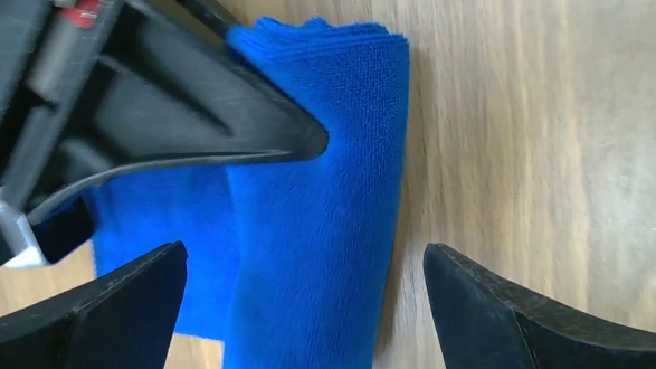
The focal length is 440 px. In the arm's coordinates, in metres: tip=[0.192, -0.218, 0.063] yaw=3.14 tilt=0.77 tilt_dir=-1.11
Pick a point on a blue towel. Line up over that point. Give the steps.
Blue towel: at (287, 240)
Where the gripper would land: (307, 248)
Error right in the image ≈ -0.007 m
Error up in the image ≈ 0.002 m
Image right, in the arm's axes = (cos(yaw), sin(yaw)) = (cos(3.14), sin(3.14)) = (-1.000, 0.002)
Image up, in the arm's axes = (-sin(yaw), cos(yaw)) = (-0.002, -1.000)
Move = error right × image right + error up × image up = -0.007 × (-1.000, 0.002) + 0.002 × (-0.002, -1.000) = (0.007, -0.002) m
New position = tip + move = (0.192, -0.218) + (0.007, -0.002) = (0.199, -0.220) m
Length of the move = √(0.007² + (-0.002)²) = 0.007 m
Lined up before the move (within 0.02 m)? 0.007 < 0.02, so yes
